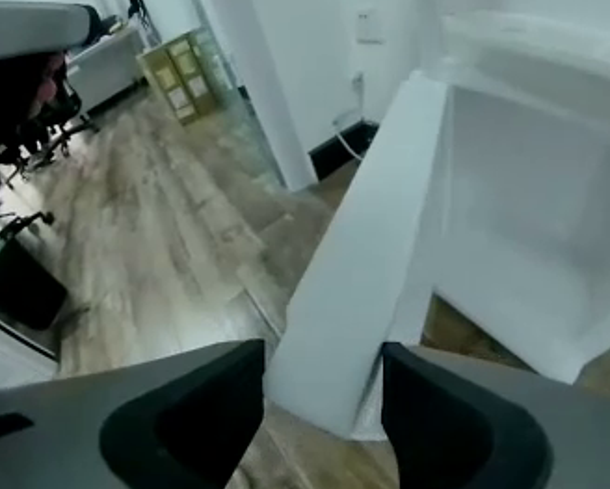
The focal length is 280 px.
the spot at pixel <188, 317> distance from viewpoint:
64 cm
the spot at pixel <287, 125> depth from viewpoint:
67 cm
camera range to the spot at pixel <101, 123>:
241 cm
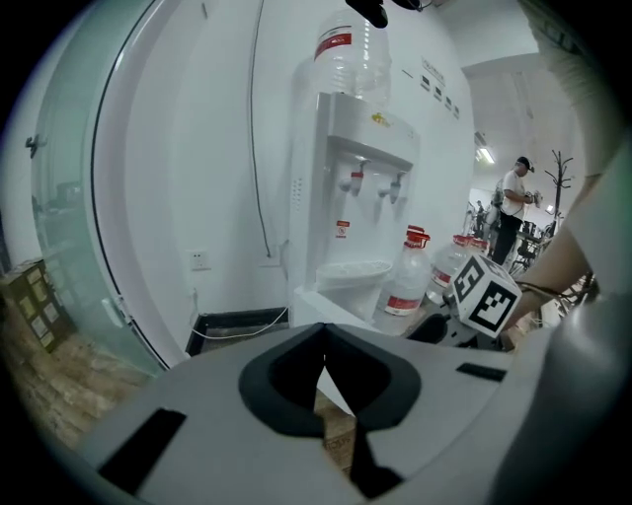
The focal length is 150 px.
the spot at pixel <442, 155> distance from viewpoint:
68 cm
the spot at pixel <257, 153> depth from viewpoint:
43 cm
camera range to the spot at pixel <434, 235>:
90 cm
